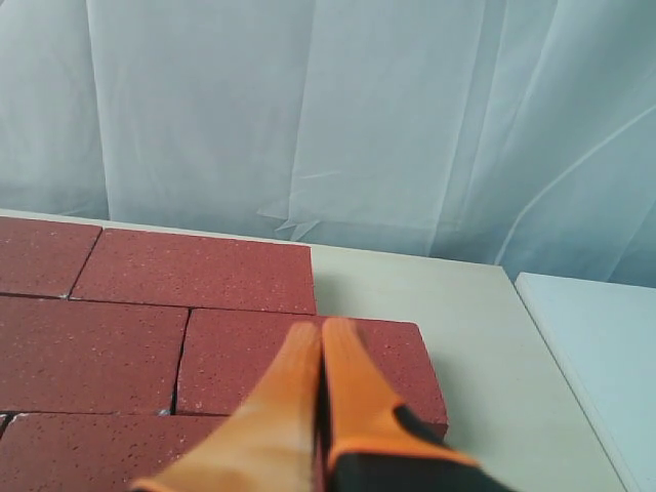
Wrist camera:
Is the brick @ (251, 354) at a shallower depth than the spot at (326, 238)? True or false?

True

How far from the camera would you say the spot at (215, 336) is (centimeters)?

Looks like 46.7 centimeters.

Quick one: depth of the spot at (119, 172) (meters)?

Approximately 0.676 meters.

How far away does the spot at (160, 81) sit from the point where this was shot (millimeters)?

It's 609 millimeters away.

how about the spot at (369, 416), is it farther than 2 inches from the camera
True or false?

True

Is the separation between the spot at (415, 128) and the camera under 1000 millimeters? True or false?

True

